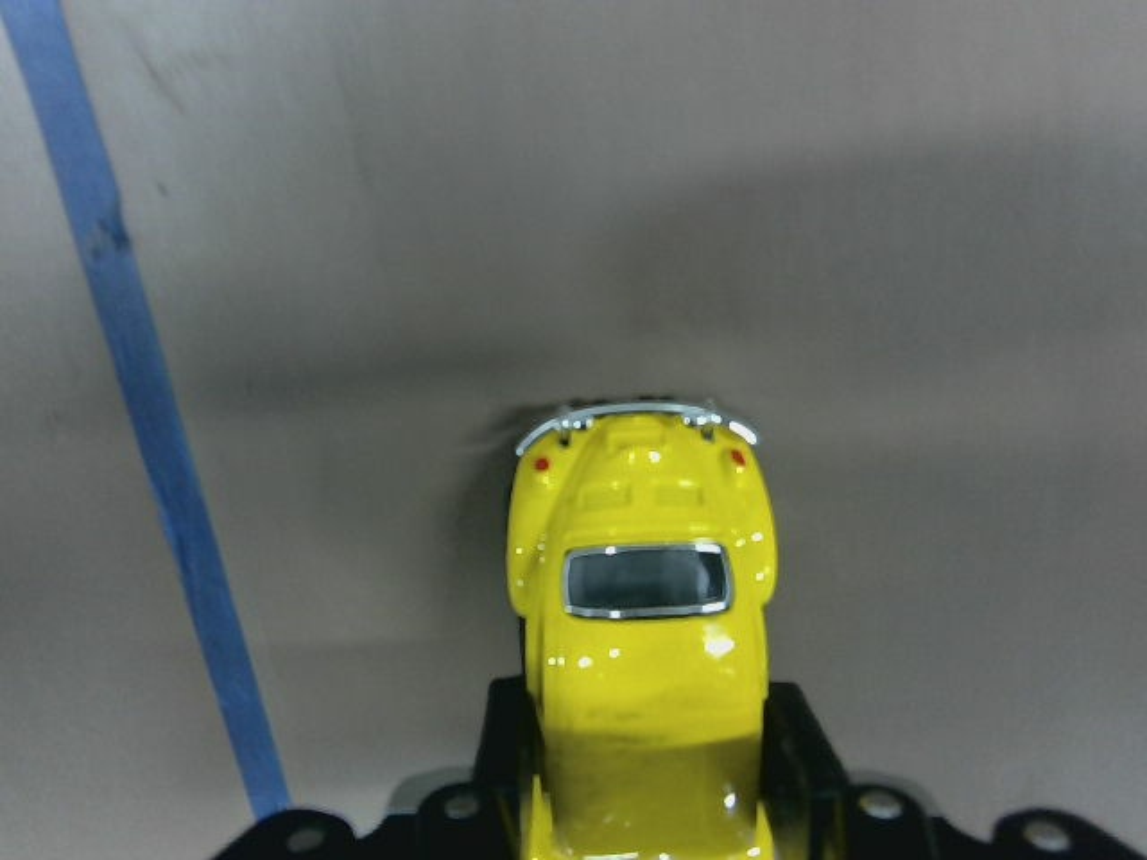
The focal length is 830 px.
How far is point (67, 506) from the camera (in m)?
0.169
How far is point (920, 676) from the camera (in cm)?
17.0
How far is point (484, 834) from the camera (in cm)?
10.4
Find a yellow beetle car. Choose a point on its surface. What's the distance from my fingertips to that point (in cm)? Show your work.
Where the fingertips would meet: pixel (642, 731), depth ≈ 16.0 cm
Yellow beetle car: pixel (642, 541), depth ≈ 13.4 cm
Ahead = object depth - fingertip depth = 13.4 - 16.0 = -2.6 cm
Right of the fingertips ≈ -0.2 cm
Down from the fingertips ≈ -4.0 cm
Distance = √(ahead² + right² + down²) = √((-2.6)² + (-0.2)² + (-4.0)²) = 4.8 cm
